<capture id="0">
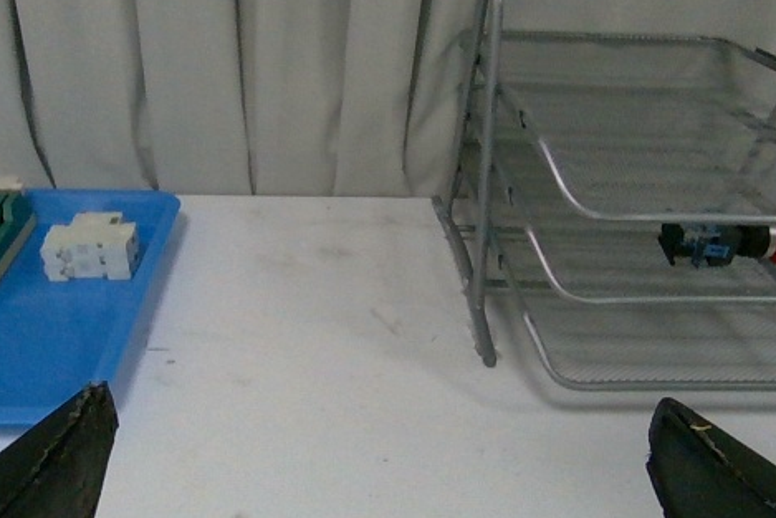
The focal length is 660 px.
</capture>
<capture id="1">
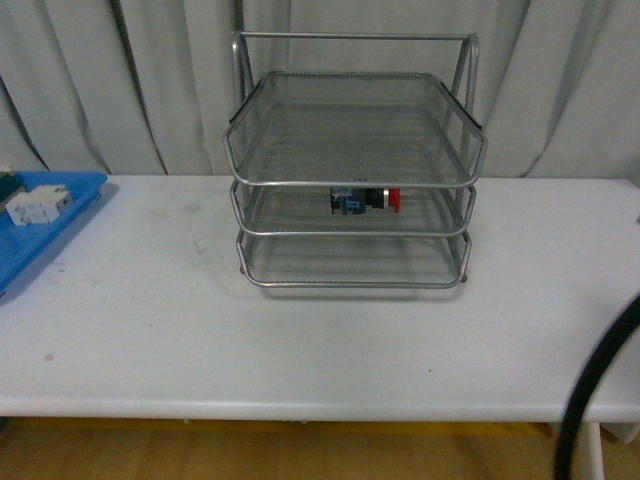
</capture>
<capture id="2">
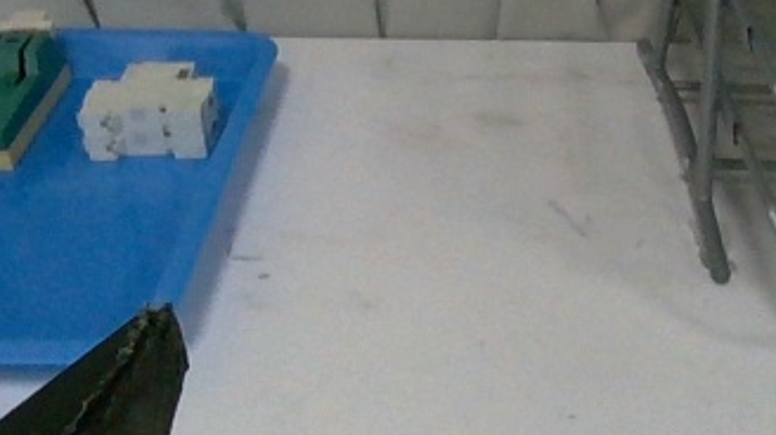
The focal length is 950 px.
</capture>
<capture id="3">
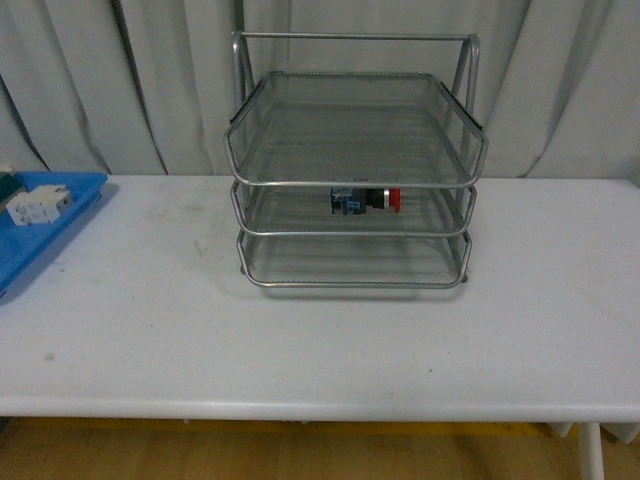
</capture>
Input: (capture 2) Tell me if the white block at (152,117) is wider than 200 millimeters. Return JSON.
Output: {"answer": false}
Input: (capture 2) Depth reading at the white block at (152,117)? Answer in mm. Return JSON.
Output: {"answer_mm": 591}
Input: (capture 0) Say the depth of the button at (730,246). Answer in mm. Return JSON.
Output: {"answer_mm": 518}
